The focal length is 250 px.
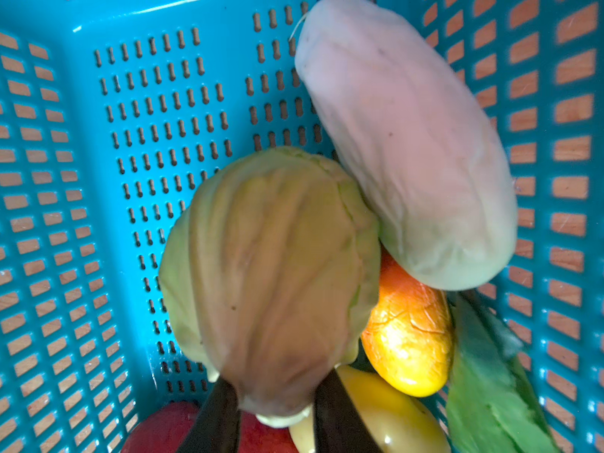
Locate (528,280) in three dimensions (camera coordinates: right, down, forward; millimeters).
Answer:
(83, 19, 103)

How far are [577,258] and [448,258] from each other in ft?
0.12

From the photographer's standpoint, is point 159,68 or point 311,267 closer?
point 311,267

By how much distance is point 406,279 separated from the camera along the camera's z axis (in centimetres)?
12.3

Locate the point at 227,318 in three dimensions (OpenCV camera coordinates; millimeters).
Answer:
(-22, 25, 73)

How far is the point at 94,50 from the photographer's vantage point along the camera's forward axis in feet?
0.46

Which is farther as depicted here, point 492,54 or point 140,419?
point 140,419

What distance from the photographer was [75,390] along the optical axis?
135mm

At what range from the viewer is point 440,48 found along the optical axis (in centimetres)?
11.9

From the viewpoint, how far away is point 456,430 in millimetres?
129

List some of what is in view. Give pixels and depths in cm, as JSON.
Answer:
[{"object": "basket", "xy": [42, 195], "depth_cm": 12.7}, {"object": "green cabbage", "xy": [269, 267], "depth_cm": 7.4}]

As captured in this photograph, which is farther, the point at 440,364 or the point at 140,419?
the point at 140,419

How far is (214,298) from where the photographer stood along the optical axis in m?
0.07

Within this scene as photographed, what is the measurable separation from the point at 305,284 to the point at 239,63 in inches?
5.10

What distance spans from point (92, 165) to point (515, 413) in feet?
0.78

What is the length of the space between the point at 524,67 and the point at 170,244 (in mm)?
134

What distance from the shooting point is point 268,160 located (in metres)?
0.09

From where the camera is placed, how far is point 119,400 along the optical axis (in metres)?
0.16
